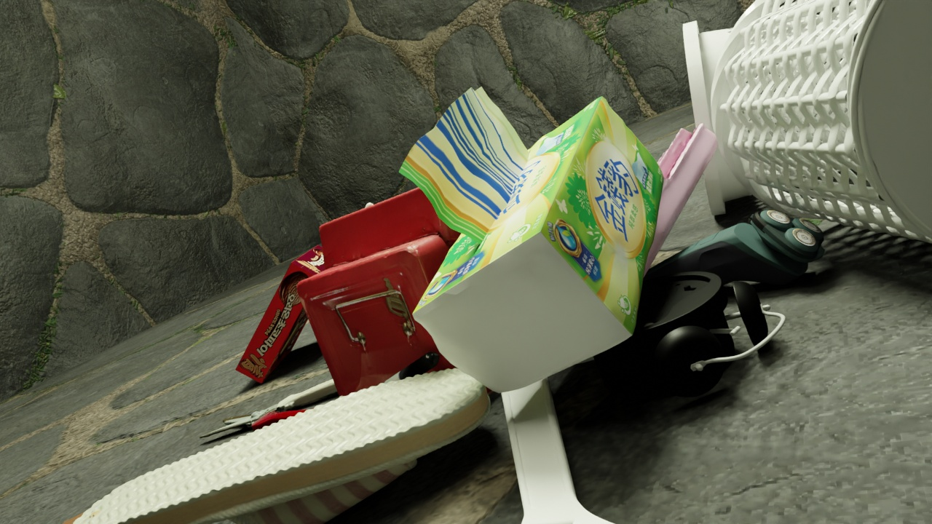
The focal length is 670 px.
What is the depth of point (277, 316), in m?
0.842
